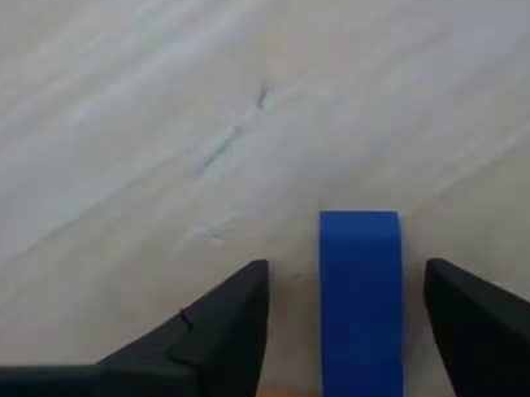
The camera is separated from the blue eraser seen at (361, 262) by ten centimetres.
